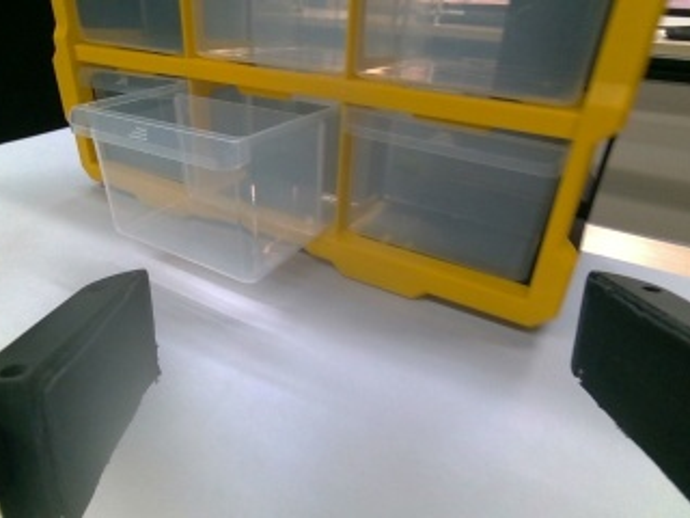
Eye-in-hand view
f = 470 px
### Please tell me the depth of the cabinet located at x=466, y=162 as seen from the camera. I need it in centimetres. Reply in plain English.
That's 24.9cm.

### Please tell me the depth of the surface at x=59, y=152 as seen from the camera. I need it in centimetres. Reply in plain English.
That's 47.9cm.

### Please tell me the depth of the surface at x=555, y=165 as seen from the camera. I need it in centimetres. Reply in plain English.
That's 22.1cm.

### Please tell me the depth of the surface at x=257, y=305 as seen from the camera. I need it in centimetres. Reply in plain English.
That's 27.3cm.

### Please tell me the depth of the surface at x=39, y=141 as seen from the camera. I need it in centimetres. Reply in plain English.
That's 50.9cm.

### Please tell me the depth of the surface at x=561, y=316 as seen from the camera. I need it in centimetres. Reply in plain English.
That's 27.9cm.

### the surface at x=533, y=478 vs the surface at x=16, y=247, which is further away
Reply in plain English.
The surface at x=16, y=247 is further away.

